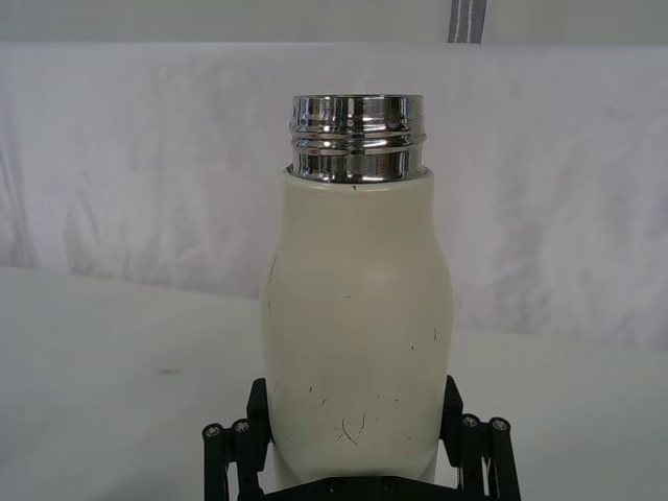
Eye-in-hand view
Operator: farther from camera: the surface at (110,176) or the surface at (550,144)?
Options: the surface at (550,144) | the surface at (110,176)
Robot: the surface at (110,176)
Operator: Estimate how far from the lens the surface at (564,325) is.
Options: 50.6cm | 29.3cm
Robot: 50.6cm
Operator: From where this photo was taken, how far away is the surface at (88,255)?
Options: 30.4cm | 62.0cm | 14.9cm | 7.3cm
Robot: 62.0cm
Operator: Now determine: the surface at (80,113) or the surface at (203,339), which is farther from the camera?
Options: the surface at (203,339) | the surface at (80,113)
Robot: the surface at (80,113)
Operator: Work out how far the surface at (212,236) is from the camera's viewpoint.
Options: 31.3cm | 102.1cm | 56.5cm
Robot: 56.5cm
